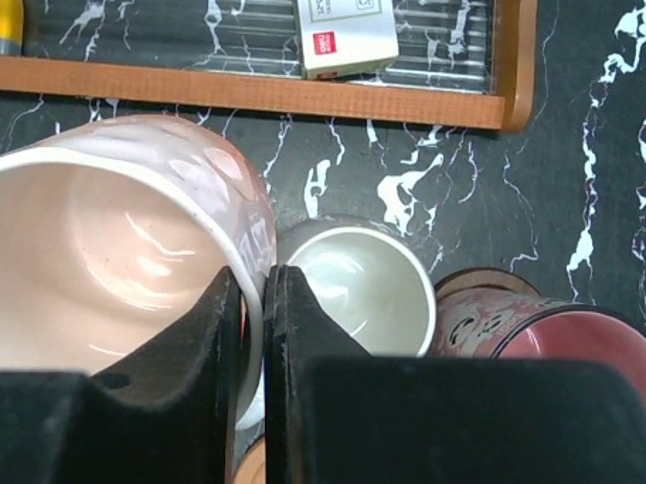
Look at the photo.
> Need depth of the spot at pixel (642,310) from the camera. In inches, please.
roughly 14.7 inches
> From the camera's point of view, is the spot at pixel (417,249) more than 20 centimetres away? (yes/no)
yes
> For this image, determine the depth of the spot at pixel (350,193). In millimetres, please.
roughly 357 millimetres
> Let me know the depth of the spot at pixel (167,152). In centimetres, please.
roughly 13.4 centimetres
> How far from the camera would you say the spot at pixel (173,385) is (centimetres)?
roughly 6.8 centimetres
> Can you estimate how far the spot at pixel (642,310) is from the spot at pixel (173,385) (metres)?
roughly 0.381 metres
